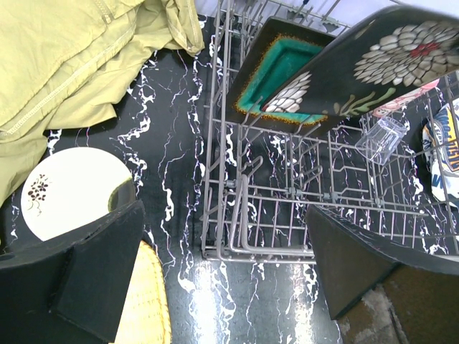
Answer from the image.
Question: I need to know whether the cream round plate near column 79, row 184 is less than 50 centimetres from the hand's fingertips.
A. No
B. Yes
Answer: B. Yes

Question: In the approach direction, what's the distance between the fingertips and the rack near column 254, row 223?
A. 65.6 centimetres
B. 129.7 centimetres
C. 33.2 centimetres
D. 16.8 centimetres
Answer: D. 16.8 centimetres

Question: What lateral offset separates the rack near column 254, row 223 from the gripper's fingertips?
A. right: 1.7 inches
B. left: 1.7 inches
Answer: A. right: 1.7 inches

